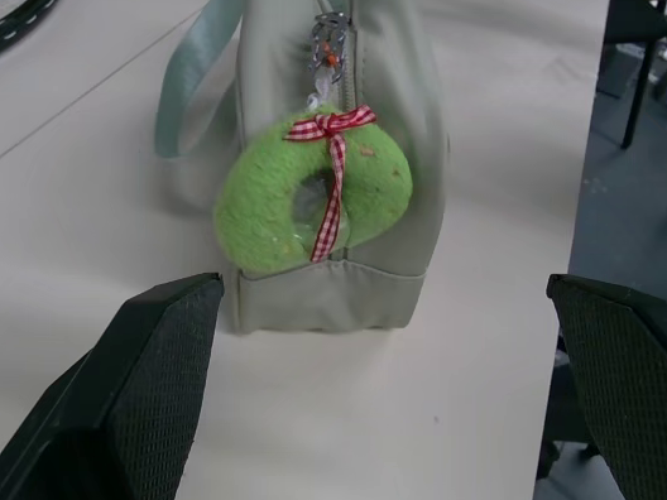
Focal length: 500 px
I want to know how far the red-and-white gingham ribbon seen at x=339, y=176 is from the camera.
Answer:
Its depth is about 17.0 centimetres.
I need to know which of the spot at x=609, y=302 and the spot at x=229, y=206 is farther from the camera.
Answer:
The spot at x=229, y=206.
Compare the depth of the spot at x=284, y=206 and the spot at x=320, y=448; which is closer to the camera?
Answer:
I'd say the spot at x=284, y=206.
